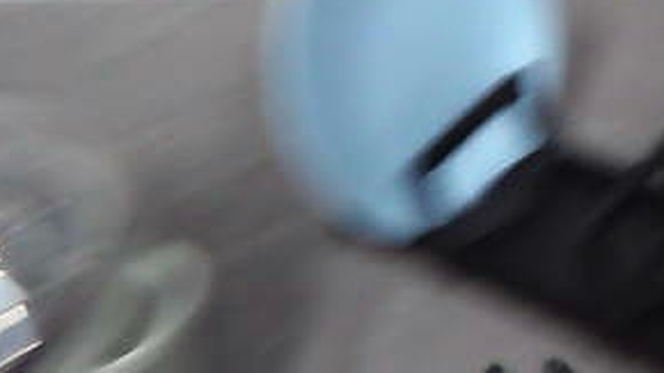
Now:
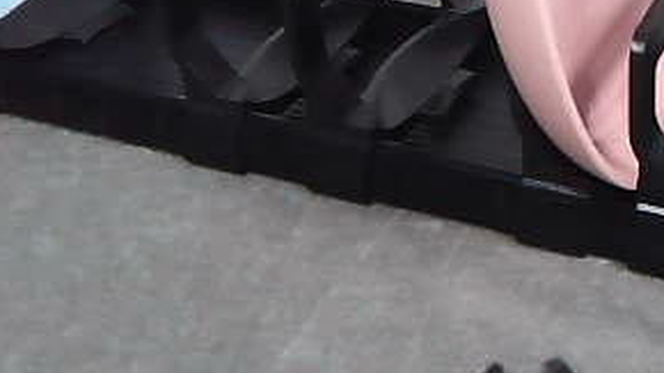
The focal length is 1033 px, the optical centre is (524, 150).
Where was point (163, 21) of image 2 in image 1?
[581, 264]
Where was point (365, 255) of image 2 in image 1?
out of view
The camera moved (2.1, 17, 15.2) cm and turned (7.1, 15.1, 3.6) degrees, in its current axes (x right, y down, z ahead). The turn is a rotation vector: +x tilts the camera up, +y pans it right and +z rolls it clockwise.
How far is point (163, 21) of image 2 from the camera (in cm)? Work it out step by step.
Same point in image 1: (581, 264)
Lens distortion: small
With the camera's turn undone = (581, 264) rotated by (-7.1, -15.1, -3.6) degrees = (315, 405)
Disparity in y = 405 - 21 = 384 px
Pixels from centre = 405 - 150 = 255 px
Depth = (focal length × move down - pixels from centre × move ahead) / disparity = (1033 × 17 - 255 × 15.2) / 384 = (17561 - 3876) / 384 = 13685 / 384 = 35.6 cm
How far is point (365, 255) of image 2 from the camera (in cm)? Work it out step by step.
Same point in image 1: out of view, so can't triangulate
Depth ≈ 33.1 cm
